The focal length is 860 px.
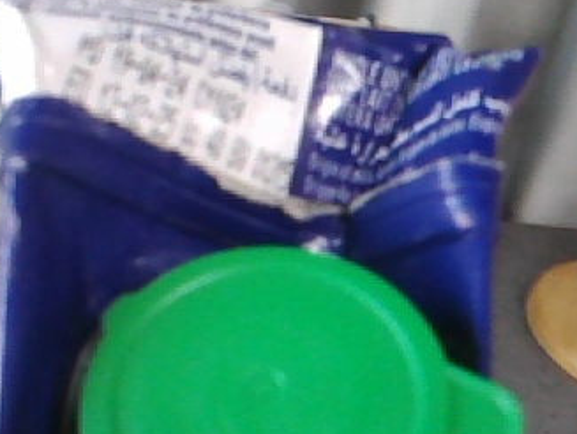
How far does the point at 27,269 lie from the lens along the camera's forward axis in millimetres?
69

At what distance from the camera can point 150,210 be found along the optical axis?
8.0cm

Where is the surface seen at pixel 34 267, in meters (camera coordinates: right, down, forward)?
(-0.021, 0.004, 0.070)

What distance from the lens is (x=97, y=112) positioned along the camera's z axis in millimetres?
79

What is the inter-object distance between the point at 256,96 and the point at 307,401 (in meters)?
0.03

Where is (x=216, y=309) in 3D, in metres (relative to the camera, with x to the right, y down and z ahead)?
(-0.006, 0.008, 0.074)

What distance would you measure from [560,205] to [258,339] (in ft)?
1.88

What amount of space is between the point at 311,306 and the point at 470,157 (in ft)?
0.06

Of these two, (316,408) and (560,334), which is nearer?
(316,408)

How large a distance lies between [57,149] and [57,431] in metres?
0.02

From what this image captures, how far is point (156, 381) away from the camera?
0.07m

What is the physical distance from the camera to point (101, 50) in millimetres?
81

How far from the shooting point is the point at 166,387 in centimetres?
7.2

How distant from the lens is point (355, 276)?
0.07 m

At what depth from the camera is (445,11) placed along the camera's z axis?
1.710 feet

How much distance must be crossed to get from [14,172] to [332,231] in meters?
0.03

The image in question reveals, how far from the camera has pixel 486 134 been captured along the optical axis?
0.08 m

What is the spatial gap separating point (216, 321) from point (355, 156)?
0.02m

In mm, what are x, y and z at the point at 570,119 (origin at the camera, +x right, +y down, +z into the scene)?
(184, -64, 573)
